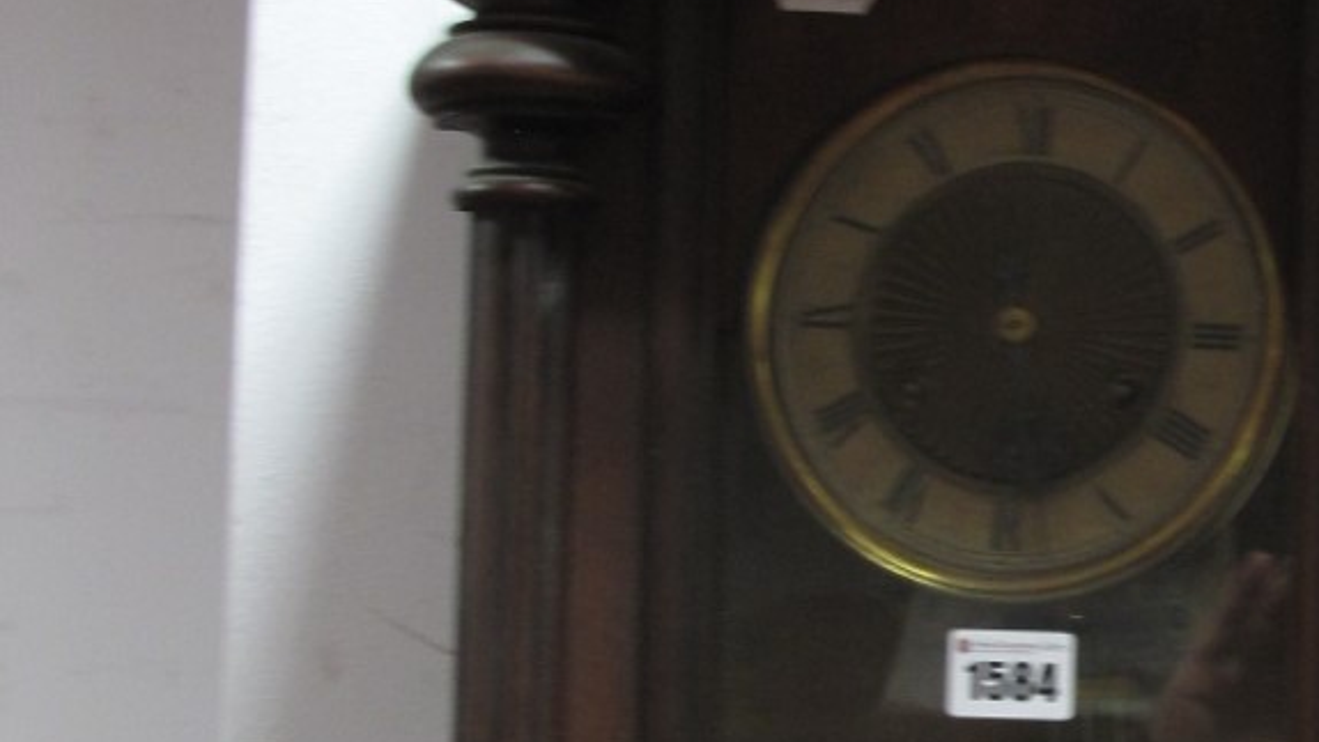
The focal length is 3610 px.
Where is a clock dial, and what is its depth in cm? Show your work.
Pixel: (1016, 329)
Edge pixels: (766, 240), (1276, 428)
Apparent span = sqrt((1276 - 766)^2 + (428 - 240)^2) = 544 px
Physical span ≈ 16.6 cm
Depth = focal length * physical span / apparent span = 3610 * 16.6 / 544 = 110.2 cm
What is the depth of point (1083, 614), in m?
1.086
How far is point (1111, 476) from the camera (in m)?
1.089
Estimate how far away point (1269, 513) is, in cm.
108.3
